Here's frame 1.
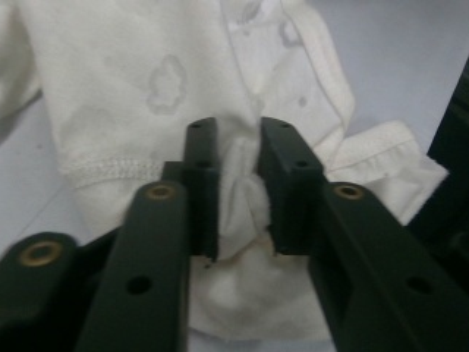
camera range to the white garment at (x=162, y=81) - 0.102 meters
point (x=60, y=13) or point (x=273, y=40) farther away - Point (x=273, y=40)
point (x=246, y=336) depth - 0.093 meters
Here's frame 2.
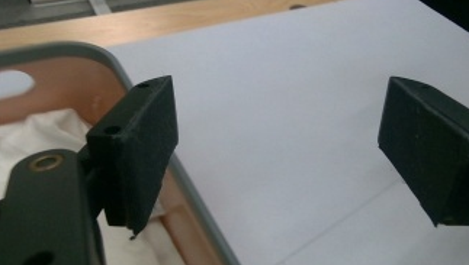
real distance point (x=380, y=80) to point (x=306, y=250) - 0.265 meters
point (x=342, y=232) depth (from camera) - 0.259 meters
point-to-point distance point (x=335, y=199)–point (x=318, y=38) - 0.261 meters
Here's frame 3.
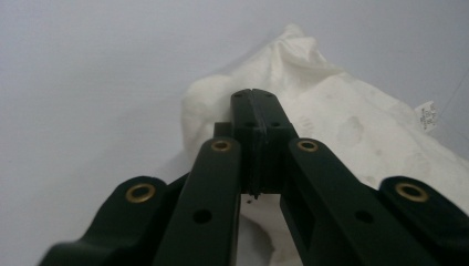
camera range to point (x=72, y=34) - 0.147 meters
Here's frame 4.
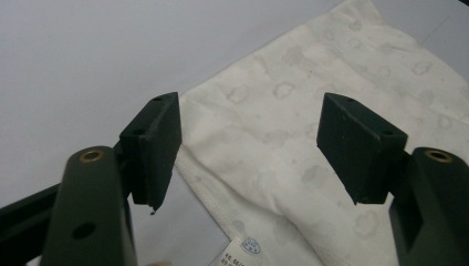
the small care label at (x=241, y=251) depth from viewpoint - 0.143 meters
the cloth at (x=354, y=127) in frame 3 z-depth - 0.130 meters
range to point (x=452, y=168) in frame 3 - 0.122 meters
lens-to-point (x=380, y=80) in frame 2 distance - 0.403 meters
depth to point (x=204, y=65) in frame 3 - 0.159 meters
